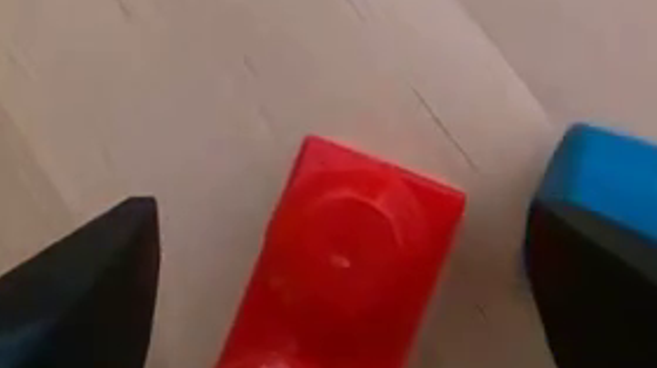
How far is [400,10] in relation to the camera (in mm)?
156

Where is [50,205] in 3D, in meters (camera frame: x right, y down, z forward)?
(-0.061, 0.005, 0.166)

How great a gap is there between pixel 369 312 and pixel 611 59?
0.072 meters

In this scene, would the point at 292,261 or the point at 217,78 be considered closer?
the point at 292,261

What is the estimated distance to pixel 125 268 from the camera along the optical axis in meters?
0.085

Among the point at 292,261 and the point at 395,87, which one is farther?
the point at 395,87

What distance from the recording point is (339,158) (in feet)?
0.443

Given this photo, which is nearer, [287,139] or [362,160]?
[362,160]

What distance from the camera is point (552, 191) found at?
0.122 metres

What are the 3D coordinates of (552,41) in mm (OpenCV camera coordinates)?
(44, -29, 152)

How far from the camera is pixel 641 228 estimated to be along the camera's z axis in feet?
0.358

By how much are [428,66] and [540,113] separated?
2.4cm

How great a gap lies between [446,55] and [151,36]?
63mm

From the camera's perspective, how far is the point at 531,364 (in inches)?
6.01

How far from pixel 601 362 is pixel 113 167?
107mm

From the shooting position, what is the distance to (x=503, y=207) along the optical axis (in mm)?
154

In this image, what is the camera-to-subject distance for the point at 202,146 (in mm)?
161

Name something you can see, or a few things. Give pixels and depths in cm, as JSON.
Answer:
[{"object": "small red block", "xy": [329, 319], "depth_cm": 12.3}]
